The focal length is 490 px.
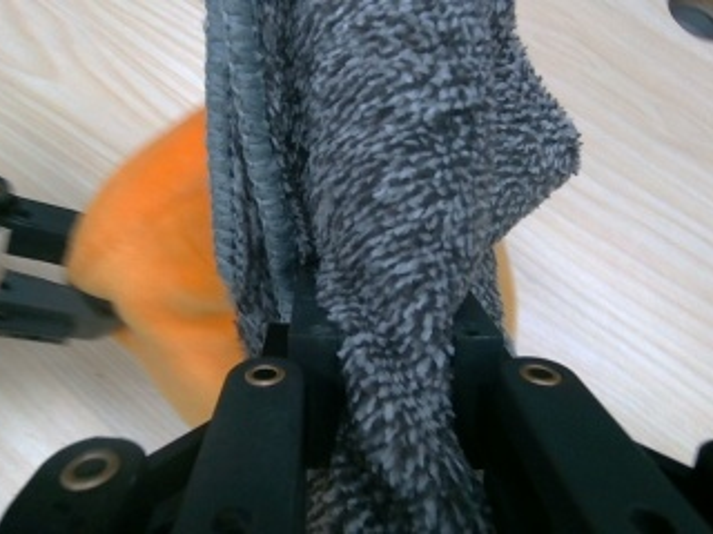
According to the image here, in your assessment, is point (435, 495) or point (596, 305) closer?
point (435, 495)

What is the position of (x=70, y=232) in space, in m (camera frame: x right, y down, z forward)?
(-0.093, -0.011, 0.151)

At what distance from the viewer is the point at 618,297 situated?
231 millimetres

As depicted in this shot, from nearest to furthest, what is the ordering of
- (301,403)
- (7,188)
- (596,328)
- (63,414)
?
(301,403)
(7,188)
(63,414)
(596,328)

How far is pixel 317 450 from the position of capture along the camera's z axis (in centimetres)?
7.8

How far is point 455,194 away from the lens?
78 millimetres

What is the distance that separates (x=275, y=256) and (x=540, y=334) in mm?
163

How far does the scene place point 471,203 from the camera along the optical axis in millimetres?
80

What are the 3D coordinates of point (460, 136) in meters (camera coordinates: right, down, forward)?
(0.016, -0.021, 0.078)

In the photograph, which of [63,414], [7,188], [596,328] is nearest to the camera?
[7,188]

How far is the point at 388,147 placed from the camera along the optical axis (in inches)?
3.04

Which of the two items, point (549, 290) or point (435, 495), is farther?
point (549, 290)

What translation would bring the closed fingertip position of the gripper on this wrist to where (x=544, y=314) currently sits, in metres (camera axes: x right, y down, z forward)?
(0.082, 0.013, 0.111)

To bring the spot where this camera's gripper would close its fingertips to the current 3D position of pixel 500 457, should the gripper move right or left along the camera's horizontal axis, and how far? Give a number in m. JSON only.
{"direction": "right", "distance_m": 0.018}

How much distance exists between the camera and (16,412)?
18.4 cm

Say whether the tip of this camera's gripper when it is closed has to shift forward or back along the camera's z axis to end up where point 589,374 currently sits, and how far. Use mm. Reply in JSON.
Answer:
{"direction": "forward", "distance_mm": 104}

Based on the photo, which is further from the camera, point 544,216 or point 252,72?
point 544,216

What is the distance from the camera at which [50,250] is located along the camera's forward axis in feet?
0.499

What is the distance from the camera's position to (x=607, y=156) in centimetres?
25.6

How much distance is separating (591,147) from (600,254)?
60 mm

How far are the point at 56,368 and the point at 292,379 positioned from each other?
0.552 feet

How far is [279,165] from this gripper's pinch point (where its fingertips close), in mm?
40

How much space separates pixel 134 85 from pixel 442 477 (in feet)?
0.809

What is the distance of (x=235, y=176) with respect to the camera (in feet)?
0.304

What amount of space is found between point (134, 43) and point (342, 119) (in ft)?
0.743

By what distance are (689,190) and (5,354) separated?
33.0 cm

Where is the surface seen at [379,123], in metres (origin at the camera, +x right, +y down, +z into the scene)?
(0.004, -0.023, 0.078)
